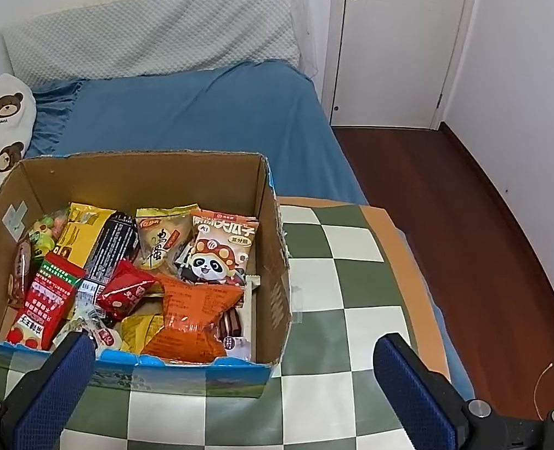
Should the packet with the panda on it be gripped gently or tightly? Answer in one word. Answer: gently
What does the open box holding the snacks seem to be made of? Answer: brown cardboard
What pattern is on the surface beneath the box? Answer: green and white checks
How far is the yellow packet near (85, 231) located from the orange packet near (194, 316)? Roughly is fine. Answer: Around 209 mm, point to point.
